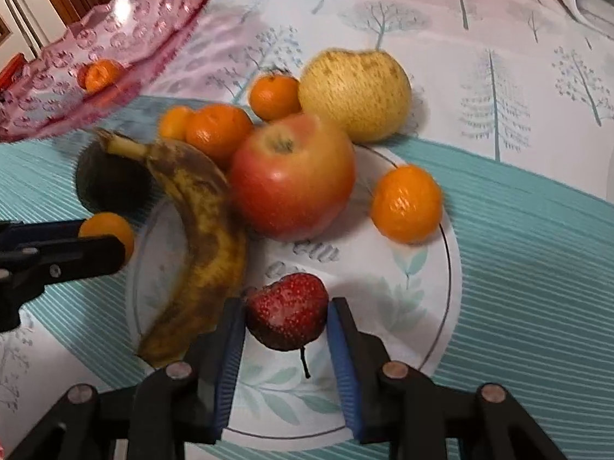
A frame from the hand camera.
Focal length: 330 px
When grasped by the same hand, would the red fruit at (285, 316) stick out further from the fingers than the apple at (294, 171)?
no

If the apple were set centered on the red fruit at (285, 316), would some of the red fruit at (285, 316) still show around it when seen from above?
no

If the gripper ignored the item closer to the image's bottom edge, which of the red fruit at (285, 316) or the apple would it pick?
the apple

